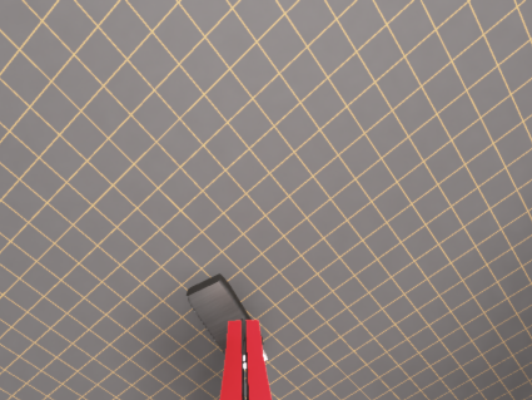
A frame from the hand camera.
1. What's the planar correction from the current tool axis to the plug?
Left 11 mm, up 3 mm
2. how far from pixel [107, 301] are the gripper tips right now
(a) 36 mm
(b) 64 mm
b
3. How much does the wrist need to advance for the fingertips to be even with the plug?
10 mm
